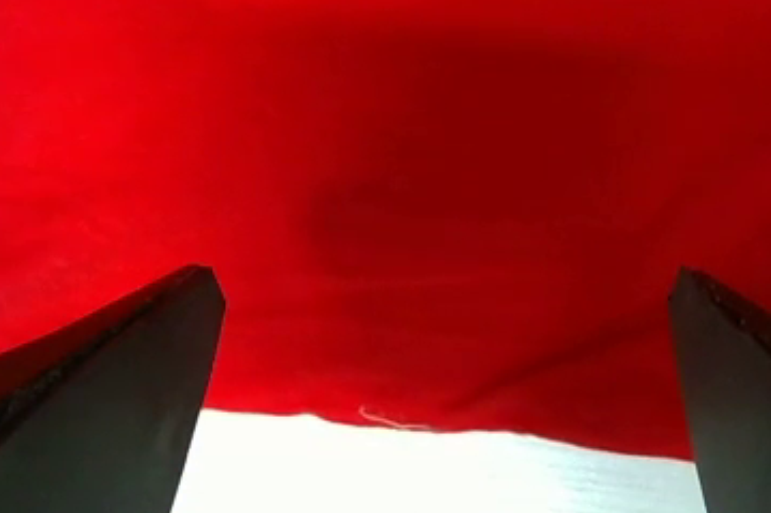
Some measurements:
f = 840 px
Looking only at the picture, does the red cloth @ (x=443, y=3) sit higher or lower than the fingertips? Higher
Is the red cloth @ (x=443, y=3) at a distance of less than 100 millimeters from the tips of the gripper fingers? Yes
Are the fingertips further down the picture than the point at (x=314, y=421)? No
